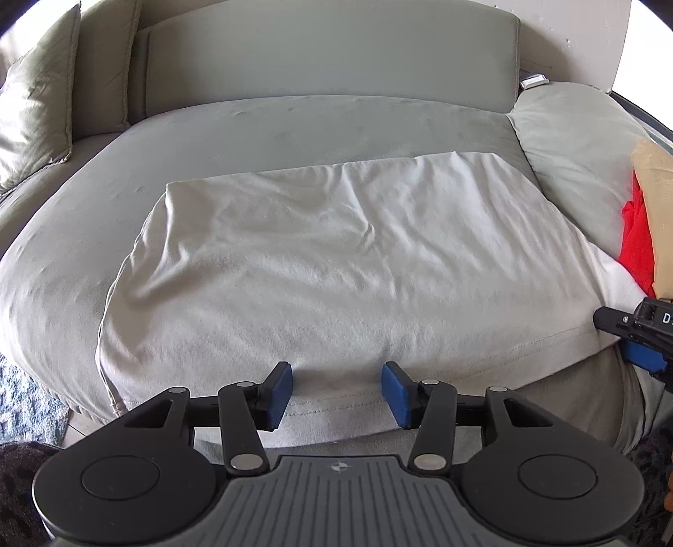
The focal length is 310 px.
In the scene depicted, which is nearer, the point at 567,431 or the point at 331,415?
the point at 567,431

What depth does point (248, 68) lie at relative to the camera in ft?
1.668

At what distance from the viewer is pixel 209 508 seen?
0.044 meters

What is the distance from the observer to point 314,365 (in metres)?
0.163

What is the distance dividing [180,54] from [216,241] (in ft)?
2.121

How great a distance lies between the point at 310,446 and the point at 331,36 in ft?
2.158

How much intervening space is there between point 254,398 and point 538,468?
0.291 feet

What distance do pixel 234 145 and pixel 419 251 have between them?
0.302 meters

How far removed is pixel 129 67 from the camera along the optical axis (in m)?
0.481

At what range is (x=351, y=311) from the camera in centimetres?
18.3

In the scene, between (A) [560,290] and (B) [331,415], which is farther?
(A) [560,290]

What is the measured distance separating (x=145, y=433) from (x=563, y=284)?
0.271 m

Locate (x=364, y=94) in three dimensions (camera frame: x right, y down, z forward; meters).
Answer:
(0.044, -0.386, 0.509)

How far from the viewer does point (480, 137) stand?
1.278 ft

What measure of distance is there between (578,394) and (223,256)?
0.895 ft

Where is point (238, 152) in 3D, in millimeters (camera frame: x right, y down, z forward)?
(-131, -183, 356)

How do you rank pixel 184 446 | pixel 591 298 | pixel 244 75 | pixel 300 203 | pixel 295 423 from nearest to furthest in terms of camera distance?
pixel 184 446 < pixel 295 423 < pixel 591 298 < pixel 300 203 < pixel 244 75

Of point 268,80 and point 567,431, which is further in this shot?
point 268,80

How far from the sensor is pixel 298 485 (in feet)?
0.176

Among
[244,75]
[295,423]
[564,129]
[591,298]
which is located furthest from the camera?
[244,75]

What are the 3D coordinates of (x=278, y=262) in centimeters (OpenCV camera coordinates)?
(-4.3, -2.3, 21.1)

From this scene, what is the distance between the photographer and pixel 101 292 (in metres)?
0.215

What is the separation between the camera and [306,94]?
52.6 centimetres
